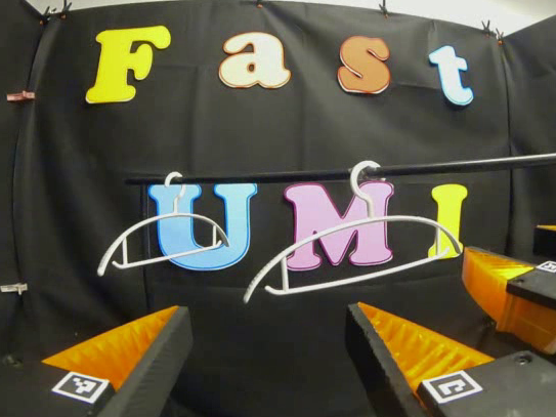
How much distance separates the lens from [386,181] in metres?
0.960

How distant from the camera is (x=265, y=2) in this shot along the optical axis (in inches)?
37.62

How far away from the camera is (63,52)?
87.9 cm

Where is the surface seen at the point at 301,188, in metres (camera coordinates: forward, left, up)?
(0.949, -0.069, 0.066)

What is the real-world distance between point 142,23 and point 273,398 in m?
1.617

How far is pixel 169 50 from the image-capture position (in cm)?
93.9

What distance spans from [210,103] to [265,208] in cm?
41.0

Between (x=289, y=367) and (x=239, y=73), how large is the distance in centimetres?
112.8

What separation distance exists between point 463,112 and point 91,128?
1272 mm

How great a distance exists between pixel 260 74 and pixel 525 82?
39.74 inches

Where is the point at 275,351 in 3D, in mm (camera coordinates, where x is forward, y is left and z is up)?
(993, 3, -544)

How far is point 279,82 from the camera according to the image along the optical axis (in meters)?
0.980

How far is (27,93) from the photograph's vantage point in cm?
84.5

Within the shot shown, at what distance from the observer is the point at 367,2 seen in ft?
3.557

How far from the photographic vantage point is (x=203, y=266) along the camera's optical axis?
957 mm

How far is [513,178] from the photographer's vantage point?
3.267 ft

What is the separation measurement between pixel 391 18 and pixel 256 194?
88.7cm

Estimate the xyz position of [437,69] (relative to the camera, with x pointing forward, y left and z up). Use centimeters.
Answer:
(95.4, -57.3, 53.2)
